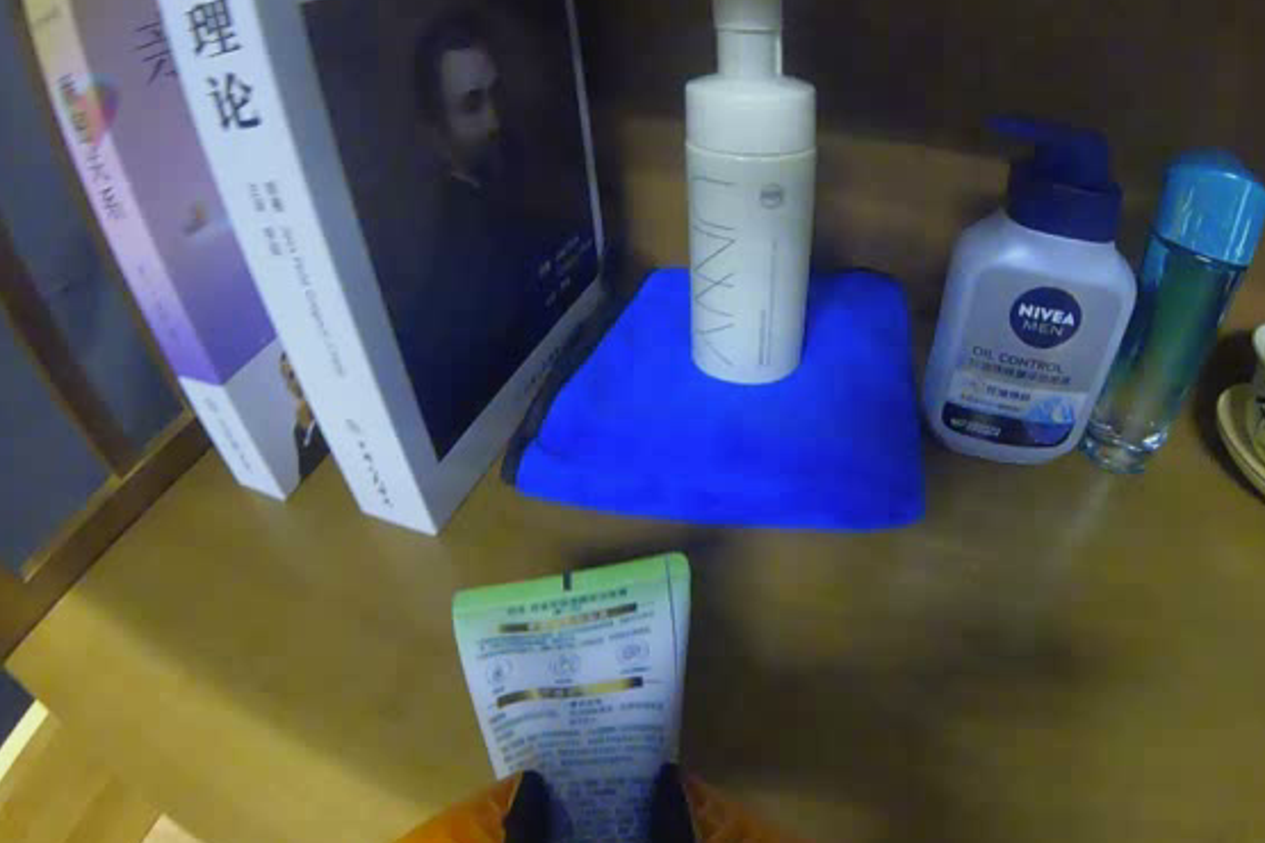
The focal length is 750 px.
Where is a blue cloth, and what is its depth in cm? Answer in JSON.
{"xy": [682, 447], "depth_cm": 24.1}
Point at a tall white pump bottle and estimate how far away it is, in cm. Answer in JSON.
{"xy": [753, 110], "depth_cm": 19.2}
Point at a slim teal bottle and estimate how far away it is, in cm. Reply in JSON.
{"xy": [1209, 219], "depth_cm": 15.1}
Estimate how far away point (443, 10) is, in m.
0.169
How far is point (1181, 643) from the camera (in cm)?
18.3
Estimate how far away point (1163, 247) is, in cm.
17.1
